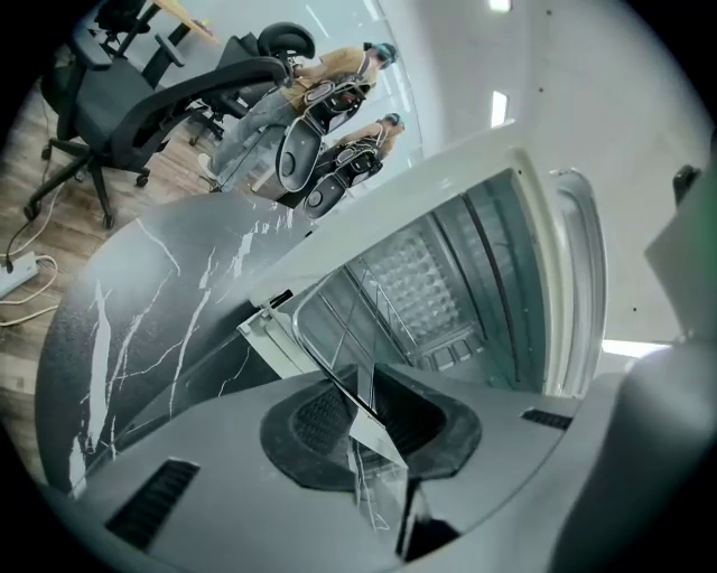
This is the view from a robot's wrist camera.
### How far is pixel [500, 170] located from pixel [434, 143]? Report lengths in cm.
Approx. 374.6 cm

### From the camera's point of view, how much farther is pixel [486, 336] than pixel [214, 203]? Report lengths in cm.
Approx. 16.2 cm

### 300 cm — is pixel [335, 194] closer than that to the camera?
Yes

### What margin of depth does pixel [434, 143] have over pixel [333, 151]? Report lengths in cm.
Approx. 126.2 cm

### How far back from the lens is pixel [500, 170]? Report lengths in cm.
Approx. 7.8 cm

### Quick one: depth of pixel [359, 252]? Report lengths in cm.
Approx. 10.8 cm

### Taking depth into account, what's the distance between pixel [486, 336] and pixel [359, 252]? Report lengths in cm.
Approx. 37.3 cm

